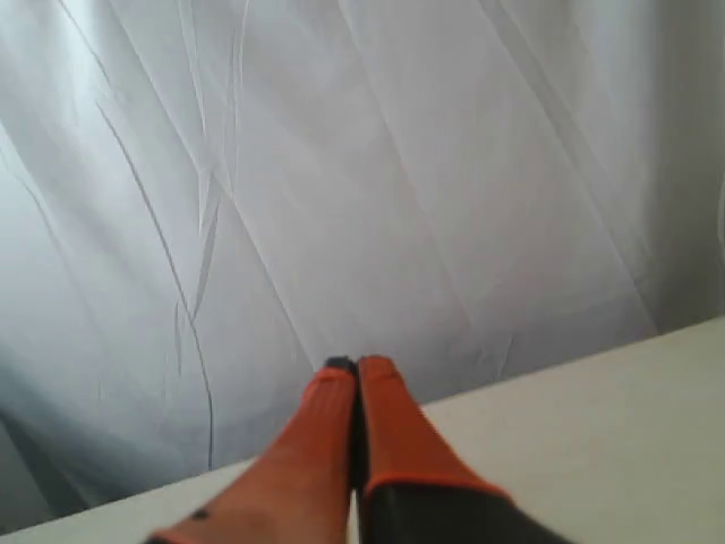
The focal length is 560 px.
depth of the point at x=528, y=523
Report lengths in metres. roughly 0.063 metres
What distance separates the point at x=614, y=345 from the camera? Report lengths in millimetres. roughly 755 millimetres
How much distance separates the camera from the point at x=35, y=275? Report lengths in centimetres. roughly 83.4 centimetres
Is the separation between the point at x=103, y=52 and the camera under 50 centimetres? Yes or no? no
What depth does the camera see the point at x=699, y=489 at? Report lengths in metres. roughly 0.417 metres
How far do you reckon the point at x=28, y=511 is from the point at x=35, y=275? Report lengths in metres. roughly 0.401 metres
